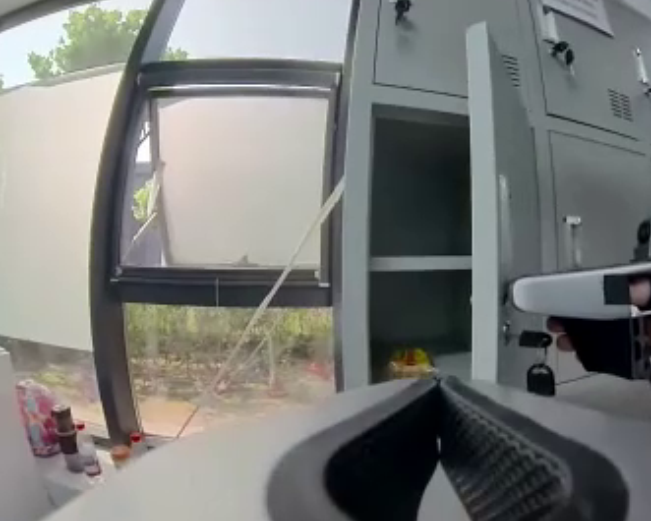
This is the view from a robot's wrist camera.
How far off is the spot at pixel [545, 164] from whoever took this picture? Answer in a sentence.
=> Its depth is about 14.0 inches.
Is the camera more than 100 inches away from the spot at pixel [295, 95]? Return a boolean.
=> false
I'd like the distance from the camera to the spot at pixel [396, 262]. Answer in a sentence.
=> The camera is 14.6 inches from the spot at pixel [396, 262].
